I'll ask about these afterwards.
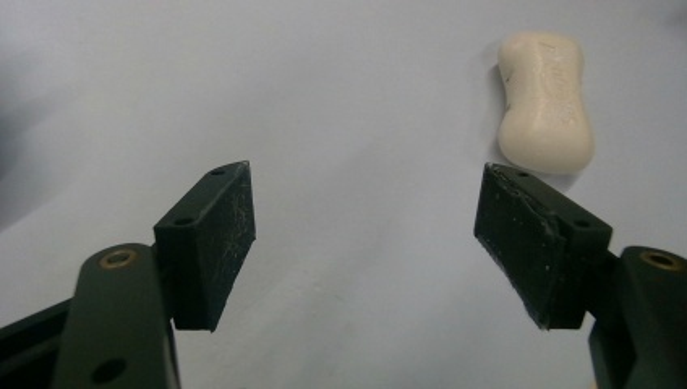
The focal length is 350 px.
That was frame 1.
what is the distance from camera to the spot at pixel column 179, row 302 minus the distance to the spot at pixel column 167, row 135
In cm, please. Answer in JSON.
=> {"result_cm": -13.1}
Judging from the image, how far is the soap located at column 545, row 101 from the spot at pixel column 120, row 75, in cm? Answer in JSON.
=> {"result_cm": 25.7}
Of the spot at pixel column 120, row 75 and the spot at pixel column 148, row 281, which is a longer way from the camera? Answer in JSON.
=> {"result": "spot at pixel column 120, row 75"}
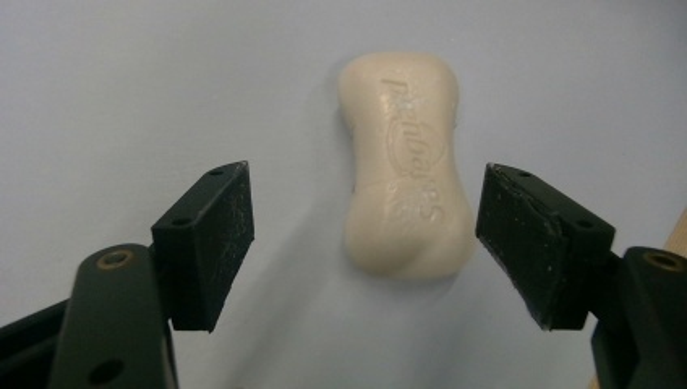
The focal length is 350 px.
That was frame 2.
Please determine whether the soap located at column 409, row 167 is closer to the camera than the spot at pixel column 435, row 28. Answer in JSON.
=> {"result": true}
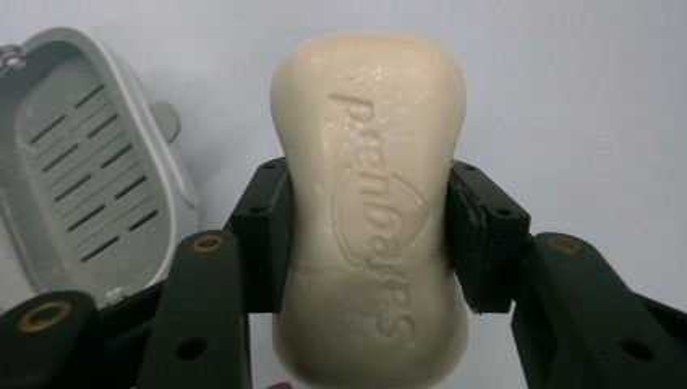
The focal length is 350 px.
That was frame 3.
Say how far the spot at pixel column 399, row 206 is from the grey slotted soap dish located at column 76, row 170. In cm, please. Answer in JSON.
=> {"result_cm": 15.6}
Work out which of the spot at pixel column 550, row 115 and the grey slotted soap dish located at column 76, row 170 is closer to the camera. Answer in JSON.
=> {"result": "grey slotted soap dish located at column 76, row 170"}
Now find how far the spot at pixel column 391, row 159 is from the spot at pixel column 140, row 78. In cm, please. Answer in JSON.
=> {"result_cm": 18.3}
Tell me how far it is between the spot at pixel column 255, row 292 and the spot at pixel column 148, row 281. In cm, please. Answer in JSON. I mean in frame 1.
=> {"result_cm": 11.7}
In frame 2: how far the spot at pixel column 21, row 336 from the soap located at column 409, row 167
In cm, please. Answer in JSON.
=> {"result_cm": 11.3}
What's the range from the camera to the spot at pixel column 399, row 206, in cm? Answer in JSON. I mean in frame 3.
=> {"result_cm": 8.2}
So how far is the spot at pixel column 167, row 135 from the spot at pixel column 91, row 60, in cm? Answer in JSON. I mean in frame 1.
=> {"result_cm": 7.9}
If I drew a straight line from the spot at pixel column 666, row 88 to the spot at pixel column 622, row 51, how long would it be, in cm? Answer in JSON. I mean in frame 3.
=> {"result_cm": 3.2}
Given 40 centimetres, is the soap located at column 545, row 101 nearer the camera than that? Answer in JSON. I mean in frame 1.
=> {"result": true}
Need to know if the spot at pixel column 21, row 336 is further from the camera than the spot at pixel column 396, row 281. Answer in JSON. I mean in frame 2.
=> {"result": false}
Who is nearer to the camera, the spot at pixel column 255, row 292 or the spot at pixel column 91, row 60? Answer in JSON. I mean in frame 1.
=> {"result": "spot at pixel column 255, row 292"}
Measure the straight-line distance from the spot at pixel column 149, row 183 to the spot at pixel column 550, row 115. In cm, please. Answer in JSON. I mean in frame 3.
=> {"result_cm": 21.1}
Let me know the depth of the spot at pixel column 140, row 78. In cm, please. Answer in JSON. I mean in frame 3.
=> {"result_cm": 19.9}
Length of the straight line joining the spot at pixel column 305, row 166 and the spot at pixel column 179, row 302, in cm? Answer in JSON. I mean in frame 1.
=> {"result_cm": 13.5}
